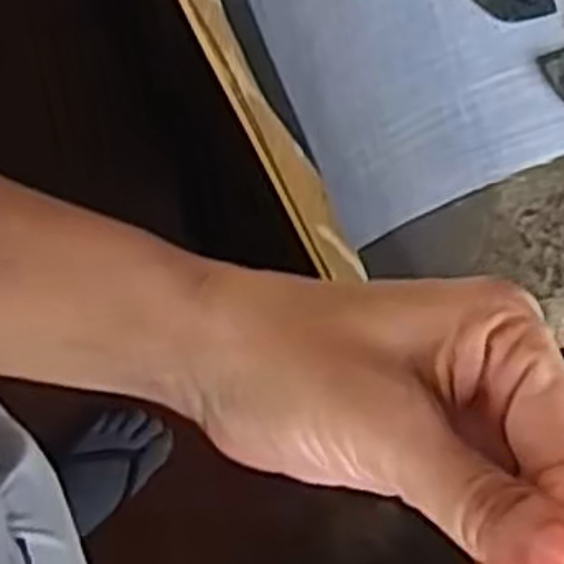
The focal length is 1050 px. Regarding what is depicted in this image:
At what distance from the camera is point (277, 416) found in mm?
252

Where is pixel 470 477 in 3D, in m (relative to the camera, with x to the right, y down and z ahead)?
(0.040, 0.042, 0.233)

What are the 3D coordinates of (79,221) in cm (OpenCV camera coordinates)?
(-6.2, -1.8, 31.8)

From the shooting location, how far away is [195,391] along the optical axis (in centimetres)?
28.0

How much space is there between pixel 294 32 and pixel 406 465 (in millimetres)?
410

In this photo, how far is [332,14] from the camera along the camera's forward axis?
586 mm

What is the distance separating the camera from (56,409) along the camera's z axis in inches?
52.32

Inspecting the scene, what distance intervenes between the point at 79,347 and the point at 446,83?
12.30 inches

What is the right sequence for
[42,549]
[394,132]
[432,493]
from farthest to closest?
[394,132] > [42,549] > [432,493]

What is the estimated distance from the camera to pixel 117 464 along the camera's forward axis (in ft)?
4.270

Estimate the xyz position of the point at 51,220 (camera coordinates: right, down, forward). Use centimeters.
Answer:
(-7.1, -1.9, 32.2)

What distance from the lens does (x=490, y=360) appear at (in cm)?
25.0

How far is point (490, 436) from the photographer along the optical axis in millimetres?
251

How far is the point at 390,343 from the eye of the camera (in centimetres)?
25.4

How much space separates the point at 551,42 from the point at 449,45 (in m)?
0.053

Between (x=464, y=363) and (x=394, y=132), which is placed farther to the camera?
(x=394, y=132)

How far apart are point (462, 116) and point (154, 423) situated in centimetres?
86.7

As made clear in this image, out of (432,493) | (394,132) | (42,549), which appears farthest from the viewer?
(394,132)

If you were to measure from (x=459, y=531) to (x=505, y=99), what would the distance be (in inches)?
14.08

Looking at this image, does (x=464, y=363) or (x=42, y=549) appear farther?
(x=42, y=549)

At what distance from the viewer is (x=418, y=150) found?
560 millimetres

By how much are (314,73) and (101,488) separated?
32.43 inches
